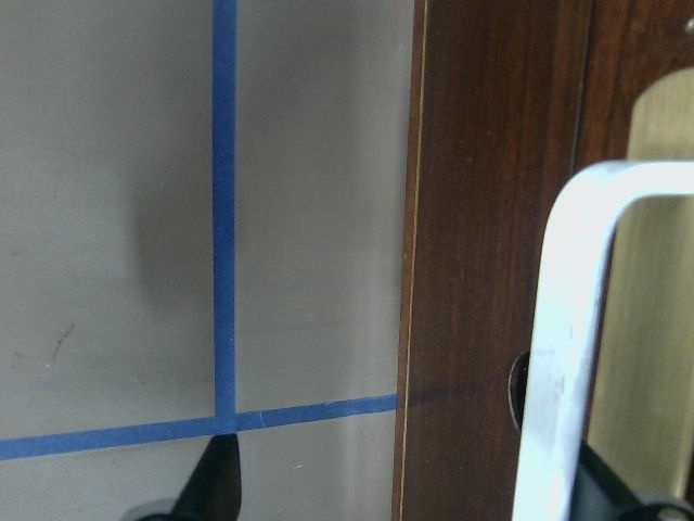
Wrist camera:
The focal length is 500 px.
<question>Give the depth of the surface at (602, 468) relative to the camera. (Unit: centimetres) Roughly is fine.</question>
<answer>12</answer>
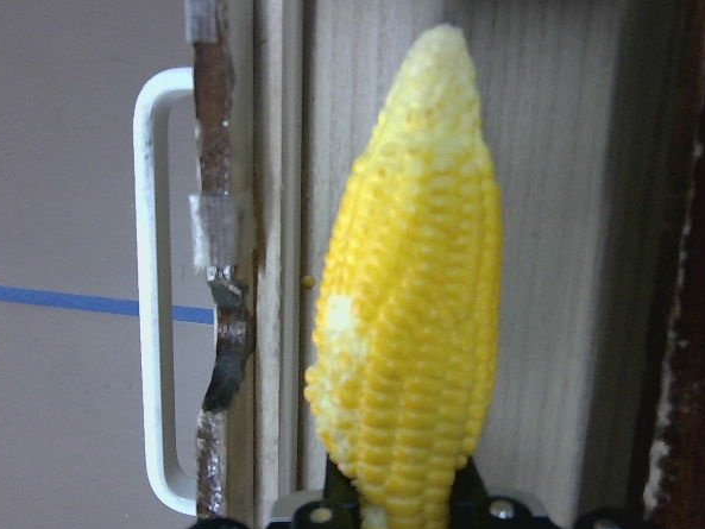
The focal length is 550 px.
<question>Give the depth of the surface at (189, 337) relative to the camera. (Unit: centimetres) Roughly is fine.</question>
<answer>36</answer>
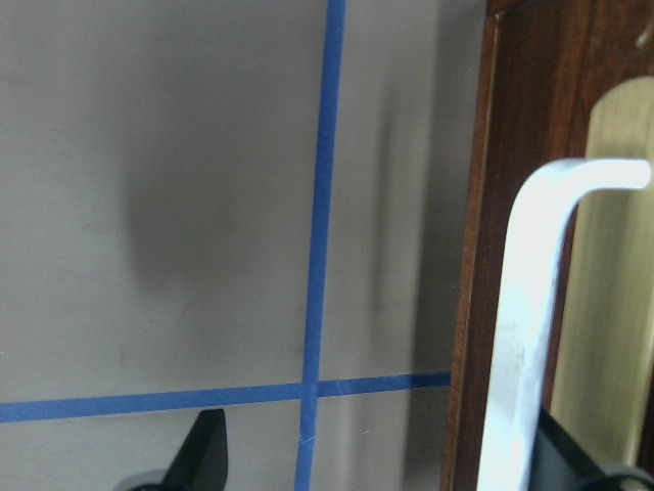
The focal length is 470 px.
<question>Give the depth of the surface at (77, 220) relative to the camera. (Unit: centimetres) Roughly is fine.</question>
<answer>22</answer>
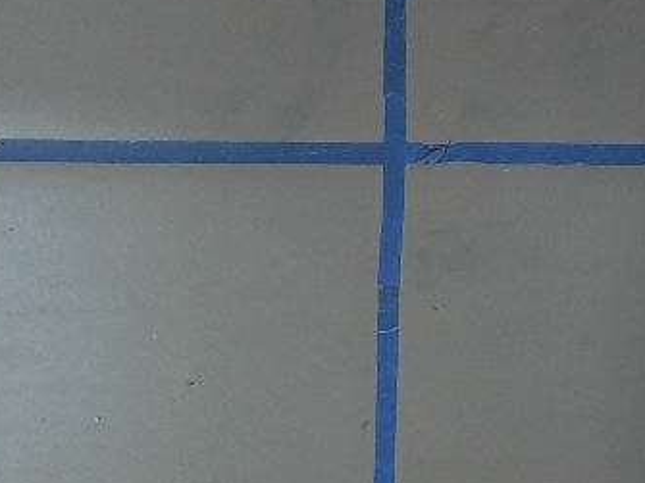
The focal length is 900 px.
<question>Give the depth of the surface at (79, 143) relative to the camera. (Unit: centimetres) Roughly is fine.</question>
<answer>40</answer>
